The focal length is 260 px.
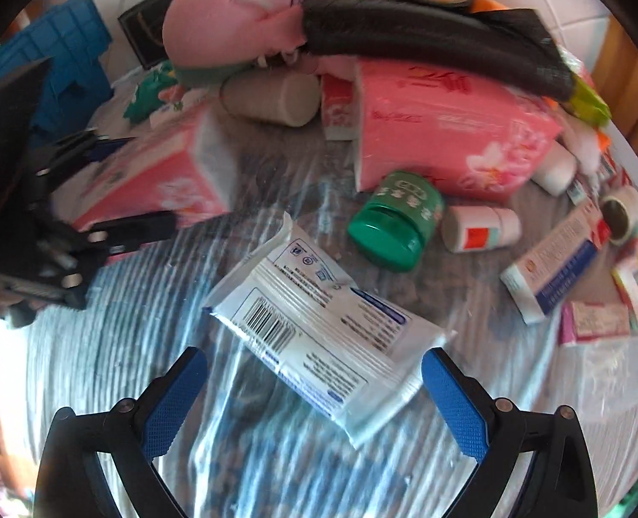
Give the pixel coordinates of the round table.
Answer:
(87,365)

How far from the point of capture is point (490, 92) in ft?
0.283

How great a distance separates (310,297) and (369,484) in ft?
0.364

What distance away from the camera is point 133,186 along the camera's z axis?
107 millimetres

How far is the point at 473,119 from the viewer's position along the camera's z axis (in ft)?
0.310

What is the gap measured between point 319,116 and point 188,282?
175mm

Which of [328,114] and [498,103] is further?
[328,114]

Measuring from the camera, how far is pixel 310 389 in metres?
0.110

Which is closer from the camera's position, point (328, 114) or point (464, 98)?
point (464, 98)

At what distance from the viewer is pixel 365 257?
5.94 inches

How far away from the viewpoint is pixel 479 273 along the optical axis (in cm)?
14.0

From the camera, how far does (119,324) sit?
5.95 inches

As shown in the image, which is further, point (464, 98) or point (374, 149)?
point (374, 149)

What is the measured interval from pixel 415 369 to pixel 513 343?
7.8 centimetres

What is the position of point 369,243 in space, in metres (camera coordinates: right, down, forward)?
(0.026, -0.008, 0.134)

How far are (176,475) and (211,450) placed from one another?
3.9 centimetres

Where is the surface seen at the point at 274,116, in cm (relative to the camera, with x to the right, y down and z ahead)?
(-3.4, -11.3, 18.1)

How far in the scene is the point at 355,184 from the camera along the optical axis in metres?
0.169
